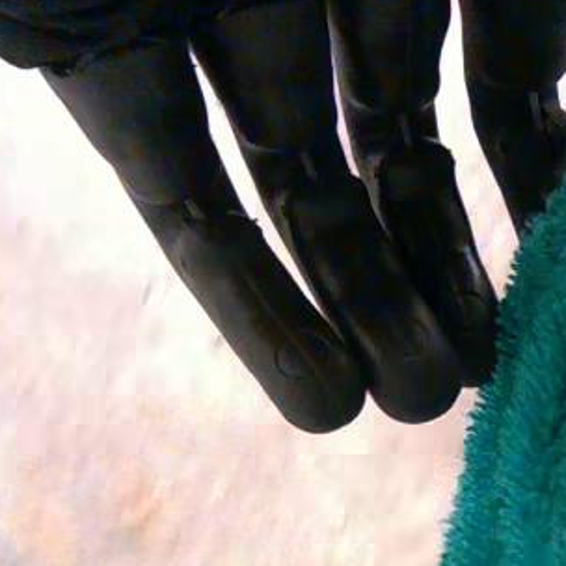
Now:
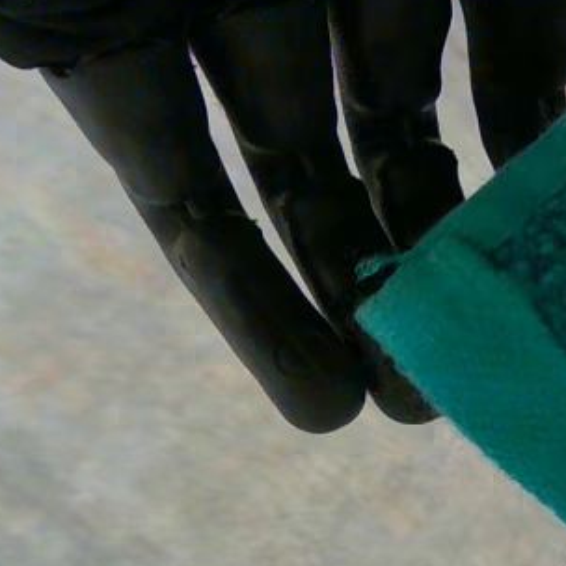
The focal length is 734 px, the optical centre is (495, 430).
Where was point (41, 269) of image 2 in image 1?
out of view
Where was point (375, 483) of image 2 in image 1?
out of view
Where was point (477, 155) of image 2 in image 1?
[442, 486]
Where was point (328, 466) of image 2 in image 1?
out of view
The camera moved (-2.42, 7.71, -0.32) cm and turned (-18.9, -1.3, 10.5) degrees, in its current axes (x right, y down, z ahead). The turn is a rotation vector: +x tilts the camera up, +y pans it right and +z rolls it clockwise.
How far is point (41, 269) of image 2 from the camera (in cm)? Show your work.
Same point in image 1: out of view, so can't triangulate
Depth ≈ 50.2 cm
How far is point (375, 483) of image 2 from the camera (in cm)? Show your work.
Same point in image 1: out of view, so can't triangulate
Depth ≈ 59.4 cm
